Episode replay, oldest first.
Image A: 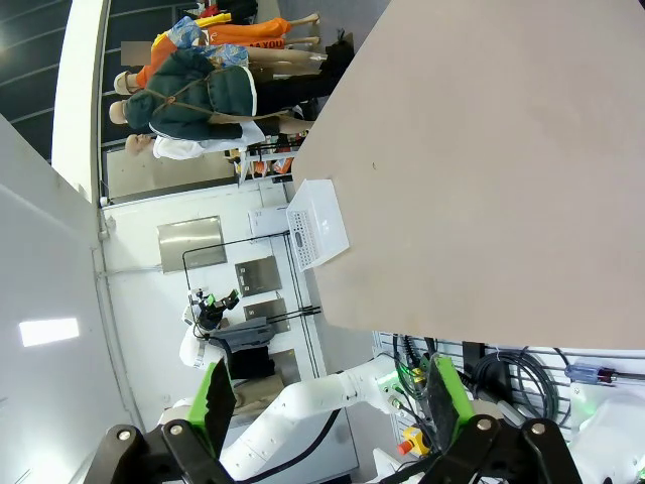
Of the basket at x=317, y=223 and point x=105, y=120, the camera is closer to the basket at x=317, y=223.
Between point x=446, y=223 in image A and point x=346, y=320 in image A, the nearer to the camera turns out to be point x=446, y=223 in image A.
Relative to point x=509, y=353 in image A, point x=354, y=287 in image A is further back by 320 mm.
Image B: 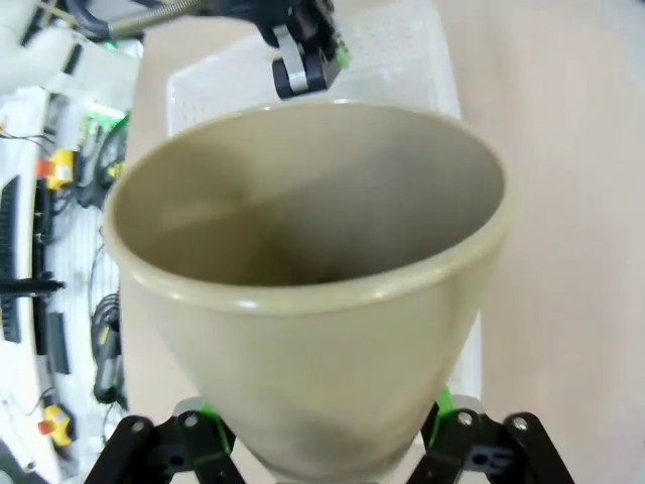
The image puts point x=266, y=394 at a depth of 65 mm.
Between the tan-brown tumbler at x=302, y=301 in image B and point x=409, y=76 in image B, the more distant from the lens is point x=409, y=76 in image B.
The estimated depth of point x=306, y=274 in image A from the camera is 4394 mm.
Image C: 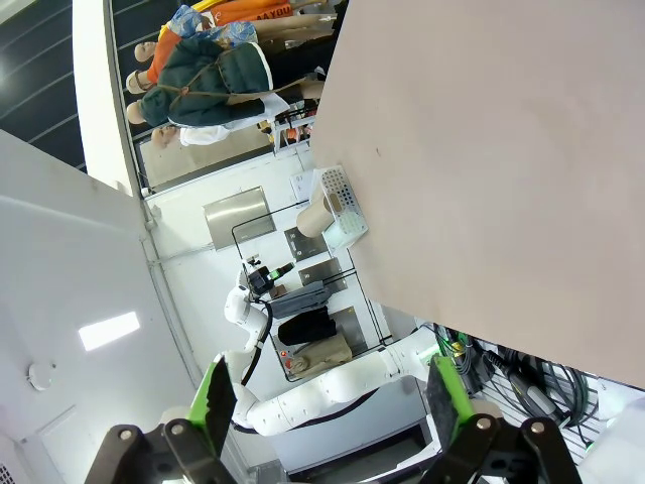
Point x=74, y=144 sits 3548 mm from the camera.
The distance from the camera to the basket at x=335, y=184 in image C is 968 mm.
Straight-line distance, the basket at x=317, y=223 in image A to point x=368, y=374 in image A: 484 mm.
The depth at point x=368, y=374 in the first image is 1071 mm.
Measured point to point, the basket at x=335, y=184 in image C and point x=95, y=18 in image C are 5027 mm apart.
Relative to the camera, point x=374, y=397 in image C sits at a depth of 4018 mm.
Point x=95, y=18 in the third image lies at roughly 3506 mm from the camera.
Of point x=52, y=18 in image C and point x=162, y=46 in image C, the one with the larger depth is point x=52, y=18 in image C.
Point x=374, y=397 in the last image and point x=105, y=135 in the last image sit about 4418 mm from each other.
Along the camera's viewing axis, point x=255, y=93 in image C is 1971 mm out.
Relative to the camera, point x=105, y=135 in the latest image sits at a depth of 3628 mm.
